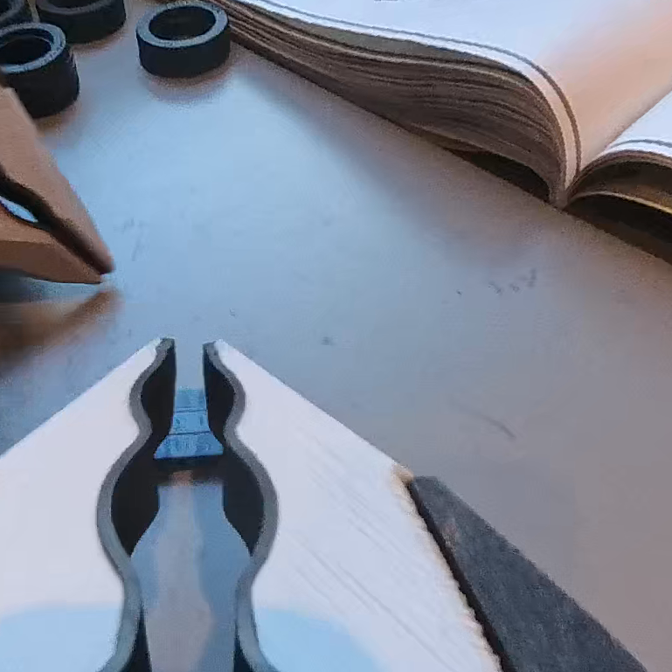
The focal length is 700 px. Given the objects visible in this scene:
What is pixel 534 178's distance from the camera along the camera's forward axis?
29.0cm

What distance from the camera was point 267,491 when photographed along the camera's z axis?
9.4 cm

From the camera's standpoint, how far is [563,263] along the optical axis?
26.1cm

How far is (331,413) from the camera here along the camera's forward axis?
0.21m

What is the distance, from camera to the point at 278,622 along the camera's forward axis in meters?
0.07

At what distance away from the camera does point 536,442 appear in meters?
0.21

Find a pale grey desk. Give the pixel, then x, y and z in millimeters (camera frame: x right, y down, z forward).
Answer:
(402, 272), at (18, -19, 254)

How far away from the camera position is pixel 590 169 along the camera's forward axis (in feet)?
0.85
